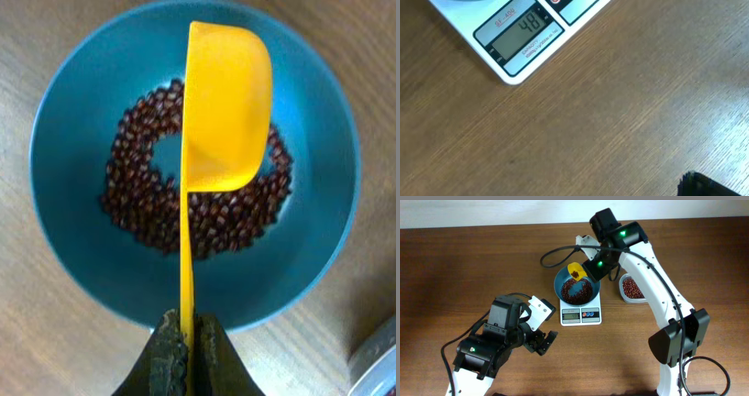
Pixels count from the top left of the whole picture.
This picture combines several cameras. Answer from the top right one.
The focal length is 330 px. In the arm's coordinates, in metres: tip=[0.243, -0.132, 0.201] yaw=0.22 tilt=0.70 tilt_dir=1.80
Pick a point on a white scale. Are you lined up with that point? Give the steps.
White scale: at (549, 18)
Going straight down, the gripper lands at: (529, 163)
Gap right in the image ≈ 0.018 m
Gap up in the image ≈ 0.133 m
Image right, in the arm's axes = (cos(yaw), sin(yaw)) = (cos(0.22), sin(0.22)) = (0.976, 0.218)
Image up, in the arm's axes = (-sin(yaw), cos(yaw)) = (-0.218, 0.976)
Move = gap right × image right + gap up × image up = 0.018 × (0.976, 0.218) + 0.133 × (-0.218, 0.976) = (-0.011, 0.134) m
Goal = tip + move = (0.243, -0.132) + (-0.011, 0.134) = (0.232, 0.002) m
Length of the move = √((-0.011)² + 0.134²) = 0.134 m
Lined up (within 0.02 m)? 0.134 ≥ 0.02, so no
